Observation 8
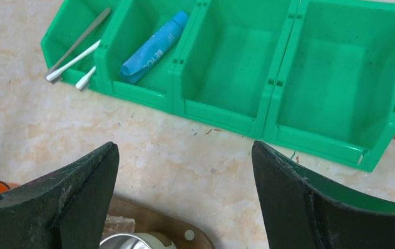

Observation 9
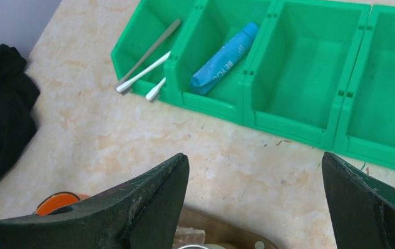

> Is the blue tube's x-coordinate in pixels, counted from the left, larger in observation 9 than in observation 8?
Yes
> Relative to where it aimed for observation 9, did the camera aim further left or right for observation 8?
Right
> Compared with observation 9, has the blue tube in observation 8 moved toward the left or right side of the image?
Left
